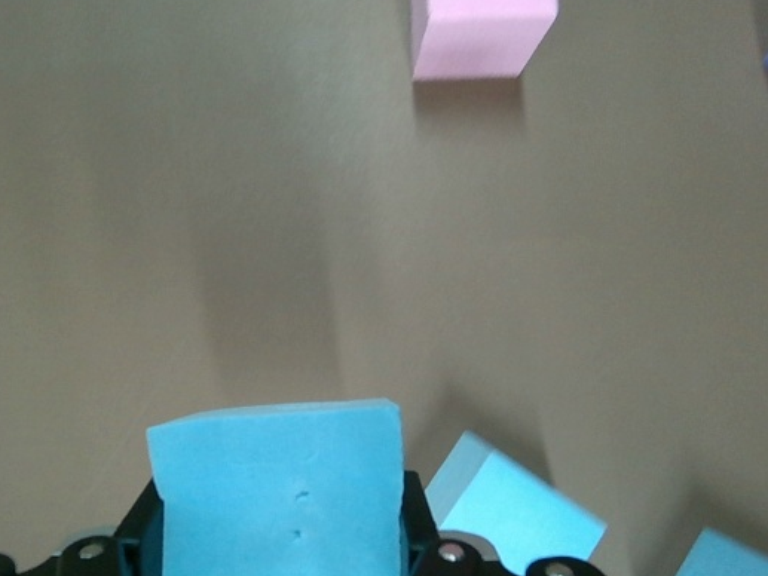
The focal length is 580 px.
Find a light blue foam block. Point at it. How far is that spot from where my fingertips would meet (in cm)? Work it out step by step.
Where the fingertips would meet: at (286, 519), depth ≈ 16.4 cm
Light blue foam block: at (282, 495), depth ≈ 13.5 cm
Forward = object depth - fingertip depth = 13.5 - 16.4 = -2.9 cm
Right of the fingertips ≈ 0.1 cm
Down from the fingertips ≈ -1.7 cm
Total distance = √(forward² + right² + down²) = √((-2.9)² + 0.1² + (-1.7)²) = 3.4 cm
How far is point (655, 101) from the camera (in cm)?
31.7
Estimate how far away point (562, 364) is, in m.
0.31
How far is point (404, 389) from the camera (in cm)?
31.2
